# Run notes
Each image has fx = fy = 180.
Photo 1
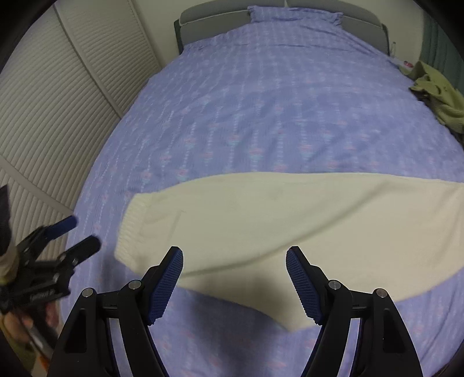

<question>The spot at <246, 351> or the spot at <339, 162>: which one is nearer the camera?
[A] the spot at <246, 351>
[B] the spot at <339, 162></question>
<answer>A</answer>
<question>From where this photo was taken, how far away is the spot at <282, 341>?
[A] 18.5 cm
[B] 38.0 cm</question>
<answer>A</answer>
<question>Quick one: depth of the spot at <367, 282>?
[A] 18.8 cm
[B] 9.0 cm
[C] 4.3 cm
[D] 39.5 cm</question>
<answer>A</answer>
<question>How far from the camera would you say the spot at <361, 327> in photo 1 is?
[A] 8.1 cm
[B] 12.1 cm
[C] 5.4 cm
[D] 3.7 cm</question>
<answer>C</answer>
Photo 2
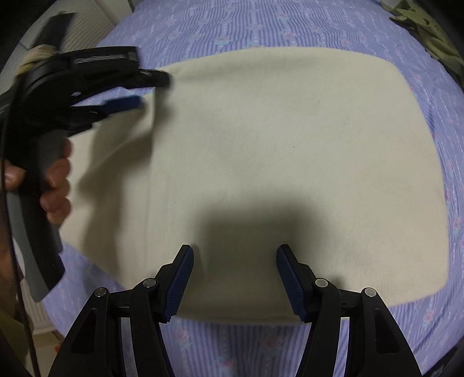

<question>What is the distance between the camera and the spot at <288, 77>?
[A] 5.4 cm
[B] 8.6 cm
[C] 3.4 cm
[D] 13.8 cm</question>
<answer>D</answer>
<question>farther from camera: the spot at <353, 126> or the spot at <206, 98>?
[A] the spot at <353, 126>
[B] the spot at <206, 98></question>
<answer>B</answer>
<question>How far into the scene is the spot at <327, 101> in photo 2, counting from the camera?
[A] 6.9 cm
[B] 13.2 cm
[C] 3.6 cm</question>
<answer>B</answer>
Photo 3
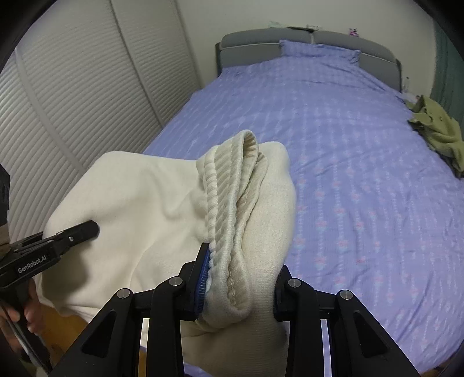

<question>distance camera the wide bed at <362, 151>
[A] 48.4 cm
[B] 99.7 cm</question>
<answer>A</answer>
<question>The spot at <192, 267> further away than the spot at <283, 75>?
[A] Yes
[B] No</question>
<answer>B</answer>
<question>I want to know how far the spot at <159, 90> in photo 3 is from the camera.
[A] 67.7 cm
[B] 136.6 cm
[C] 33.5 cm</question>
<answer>B</answer>
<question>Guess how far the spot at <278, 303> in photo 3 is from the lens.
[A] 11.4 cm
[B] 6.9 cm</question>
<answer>B</answer>
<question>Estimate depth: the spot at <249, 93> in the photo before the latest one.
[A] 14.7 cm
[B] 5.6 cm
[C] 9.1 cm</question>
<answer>A</answer>
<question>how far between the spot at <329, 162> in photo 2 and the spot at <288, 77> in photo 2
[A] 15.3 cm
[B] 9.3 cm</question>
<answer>B</answer>
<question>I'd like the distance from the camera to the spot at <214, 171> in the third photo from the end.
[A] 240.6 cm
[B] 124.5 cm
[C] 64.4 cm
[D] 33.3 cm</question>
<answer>D</answer>
